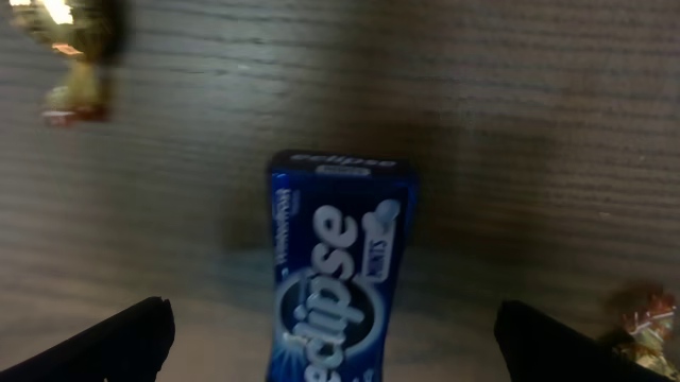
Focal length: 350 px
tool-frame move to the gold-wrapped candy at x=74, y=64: 75 millimetres left; 60 millimetres up; 29 millimetres forward
